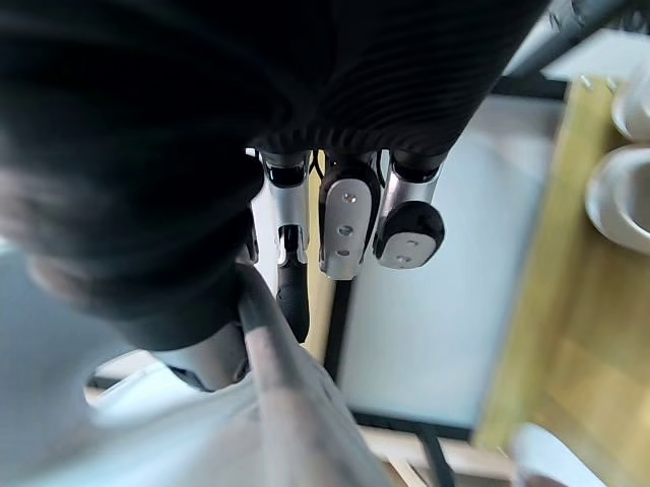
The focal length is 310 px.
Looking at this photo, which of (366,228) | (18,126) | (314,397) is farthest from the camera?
(366,228)

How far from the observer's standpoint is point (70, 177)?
4.3 cm

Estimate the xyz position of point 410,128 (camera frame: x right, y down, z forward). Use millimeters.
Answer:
(22, -29, 70)

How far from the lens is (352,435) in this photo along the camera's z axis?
0.073m

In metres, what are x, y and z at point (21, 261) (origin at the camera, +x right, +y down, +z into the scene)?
(-0.088, 0.002, 0.092)

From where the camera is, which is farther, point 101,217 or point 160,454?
point 160,454

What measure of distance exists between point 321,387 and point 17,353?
98 millimetres

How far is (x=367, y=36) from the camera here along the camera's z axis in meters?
0.047

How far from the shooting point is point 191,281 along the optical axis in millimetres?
61

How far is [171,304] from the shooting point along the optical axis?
0.210ft

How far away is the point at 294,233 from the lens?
0.131 metres

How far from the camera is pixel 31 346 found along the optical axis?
9.8cm

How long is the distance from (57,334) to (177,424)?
1.92 inches

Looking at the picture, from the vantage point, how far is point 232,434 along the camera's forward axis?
9.2 cm

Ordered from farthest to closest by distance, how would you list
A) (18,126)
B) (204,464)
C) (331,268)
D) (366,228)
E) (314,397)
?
(331,268), (366,228), (204,464), (314,397), (18,126)

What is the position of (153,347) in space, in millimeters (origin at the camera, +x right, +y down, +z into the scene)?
(-38, 22, 74)

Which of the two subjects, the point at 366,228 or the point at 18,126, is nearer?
the point at 18,126

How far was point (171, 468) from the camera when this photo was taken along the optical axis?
0.096 meters

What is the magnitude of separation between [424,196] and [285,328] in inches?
2.67

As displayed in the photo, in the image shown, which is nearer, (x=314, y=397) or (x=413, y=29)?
(x=413, y=29)

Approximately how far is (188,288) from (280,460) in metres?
0.038

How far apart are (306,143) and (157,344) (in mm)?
60

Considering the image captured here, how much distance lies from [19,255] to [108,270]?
0.200 ft
